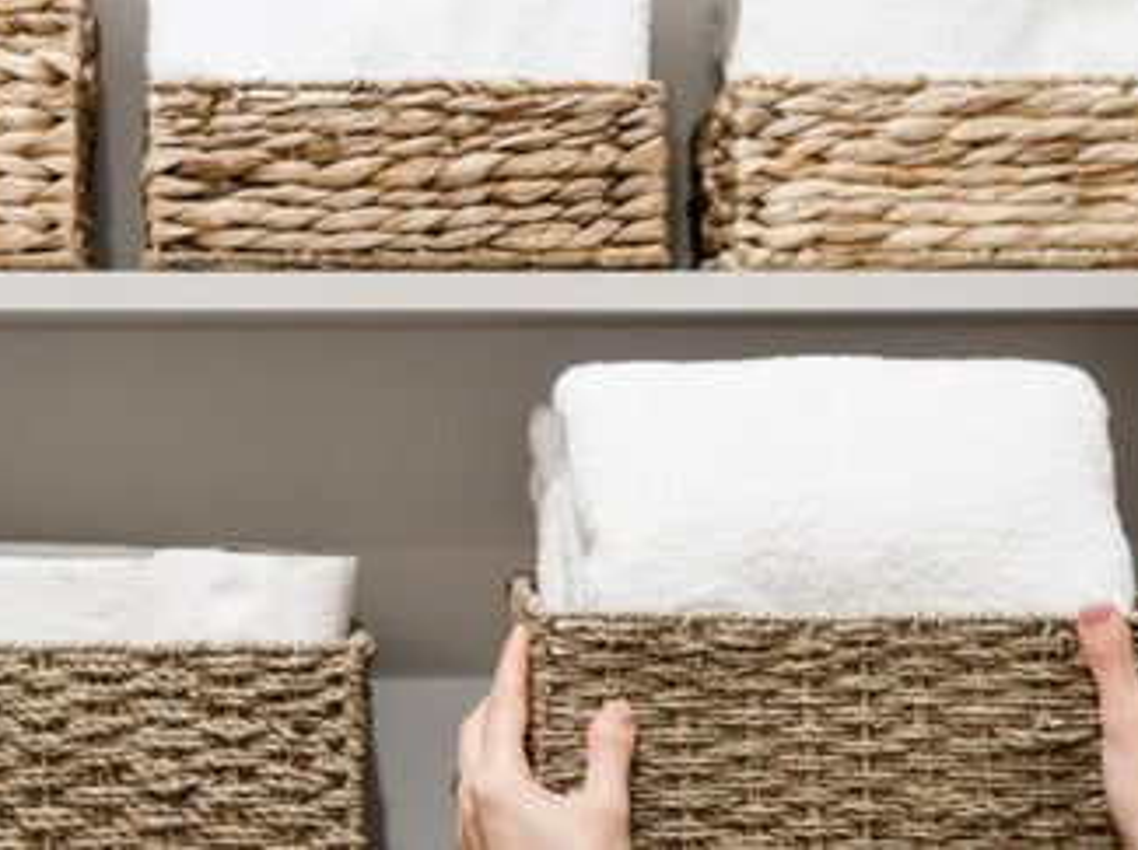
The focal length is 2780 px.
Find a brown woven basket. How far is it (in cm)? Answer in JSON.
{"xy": [971, 176], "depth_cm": 145.0}
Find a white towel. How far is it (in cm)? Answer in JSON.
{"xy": [828, 491], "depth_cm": 132.4}
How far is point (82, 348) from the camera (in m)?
1.612
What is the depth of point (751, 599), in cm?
133.1
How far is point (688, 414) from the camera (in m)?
1.351
